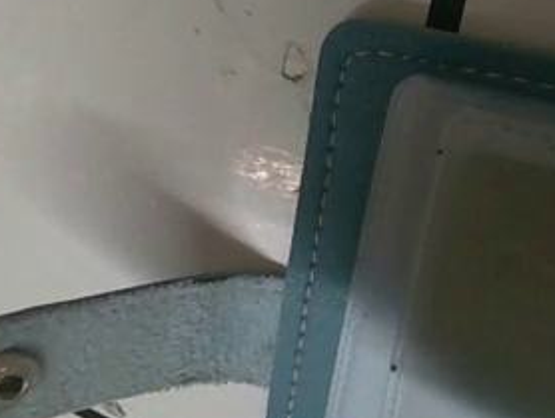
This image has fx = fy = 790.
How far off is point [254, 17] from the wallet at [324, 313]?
Close to 4.3 cm.
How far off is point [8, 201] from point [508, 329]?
Close to 9.2 cm.
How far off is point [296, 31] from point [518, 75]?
Close to 2.9 cm.
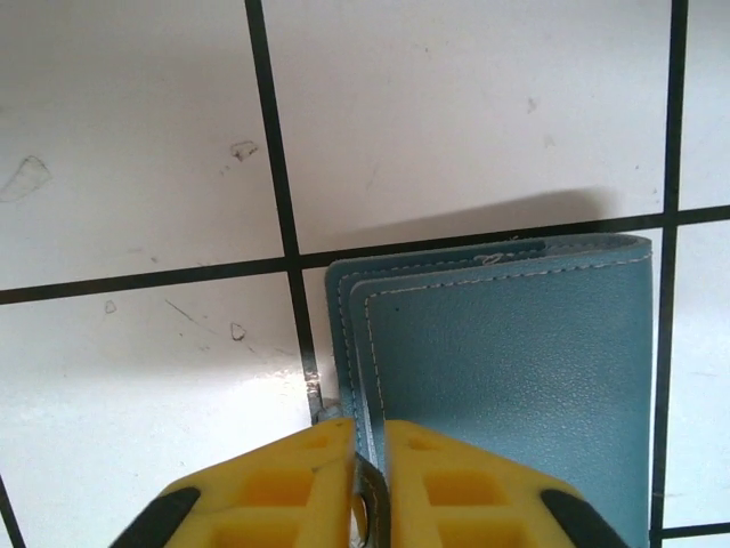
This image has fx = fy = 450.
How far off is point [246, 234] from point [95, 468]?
Close to 8.7 cm.
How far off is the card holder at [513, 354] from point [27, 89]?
Close to 13.3 cm.
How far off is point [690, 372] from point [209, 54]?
Close to 15.5 cm.
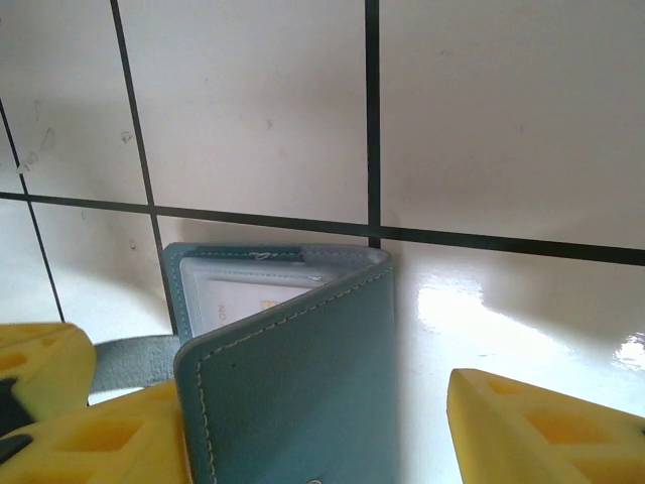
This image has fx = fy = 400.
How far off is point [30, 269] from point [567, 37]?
Close to 28.2 cm.
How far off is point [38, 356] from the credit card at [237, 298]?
Close to 6.6 cm.
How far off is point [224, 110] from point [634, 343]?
Close to 13.6 cm.
